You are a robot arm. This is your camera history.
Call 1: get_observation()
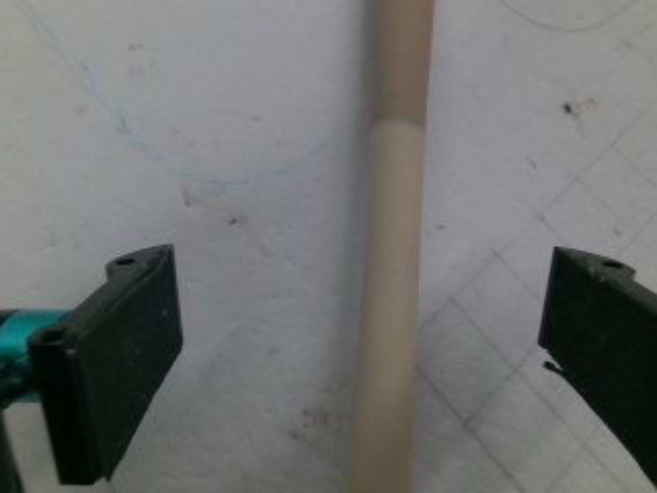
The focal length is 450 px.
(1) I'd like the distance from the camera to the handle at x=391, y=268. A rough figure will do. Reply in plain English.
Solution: I'd estimate 116 millimeters.
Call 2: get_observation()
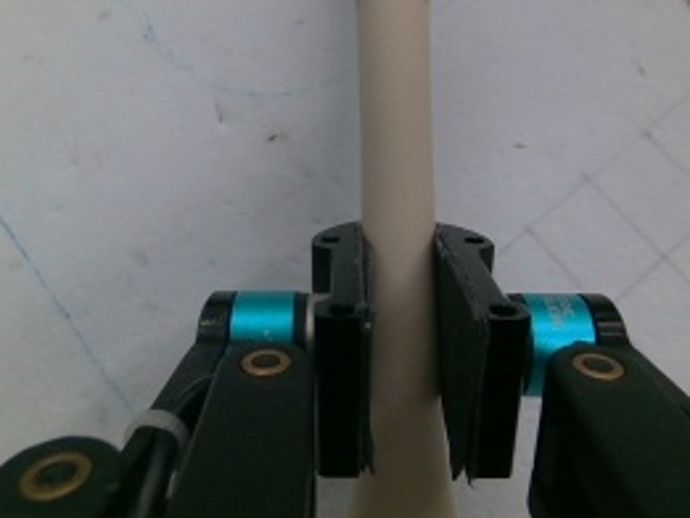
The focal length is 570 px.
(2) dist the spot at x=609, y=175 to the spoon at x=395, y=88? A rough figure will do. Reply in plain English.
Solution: It's about 60 millimeters.
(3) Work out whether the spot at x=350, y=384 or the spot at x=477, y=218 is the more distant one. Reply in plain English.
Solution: The spot at x=477, y=218 sits farther back.
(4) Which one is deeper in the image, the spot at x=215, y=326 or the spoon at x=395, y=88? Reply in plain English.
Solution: The spoon at x=395, y=88, by depth.
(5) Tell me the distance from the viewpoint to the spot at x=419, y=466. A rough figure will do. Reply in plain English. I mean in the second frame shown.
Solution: It's roughly 90 millimeters from the lens.
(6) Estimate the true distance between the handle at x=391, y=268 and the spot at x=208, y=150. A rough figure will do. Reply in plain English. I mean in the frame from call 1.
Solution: About 60 millimeters apart.
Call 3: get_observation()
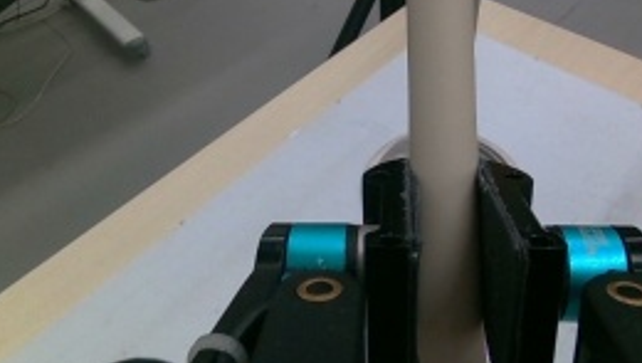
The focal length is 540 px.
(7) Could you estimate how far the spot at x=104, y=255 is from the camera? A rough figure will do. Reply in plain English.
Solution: It's roughly 472 millimeters from the lens.
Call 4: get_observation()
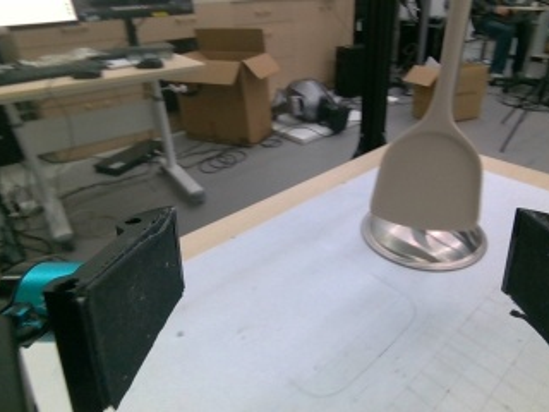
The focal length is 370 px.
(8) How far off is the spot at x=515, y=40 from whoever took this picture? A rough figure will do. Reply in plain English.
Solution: It's about 3605 millimeters away.
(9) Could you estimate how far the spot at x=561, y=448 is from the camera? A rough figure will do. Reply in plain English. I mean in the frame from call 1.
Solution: Around 109 millimeters.
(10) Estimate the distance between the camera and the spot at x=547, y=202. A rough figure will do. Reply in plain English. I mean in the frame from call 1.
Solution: The spot at x=547, y=202 sits about 133 millimeters away.
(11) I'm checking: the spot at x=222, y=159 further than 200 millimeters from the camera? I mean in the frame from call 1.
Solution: nope
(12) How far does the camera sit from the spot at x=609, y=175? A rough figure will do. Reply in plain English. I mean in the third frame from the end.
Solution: About 131 millimeters from the camera.
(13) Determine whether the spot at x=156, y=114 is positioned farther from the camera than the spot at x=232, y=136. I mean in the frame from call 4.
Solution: nope
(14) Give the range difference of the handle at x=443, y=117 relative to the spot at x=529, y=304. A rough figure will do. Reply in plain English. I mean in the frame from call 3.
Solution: Around 23 millimeters deeper.
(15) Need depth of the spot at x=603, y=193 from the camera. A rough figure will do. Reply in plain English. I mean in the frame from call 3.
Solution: That's 458 millimeters.
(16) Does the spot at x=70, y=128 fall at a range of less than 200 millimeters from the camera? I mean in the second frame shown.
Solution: yep
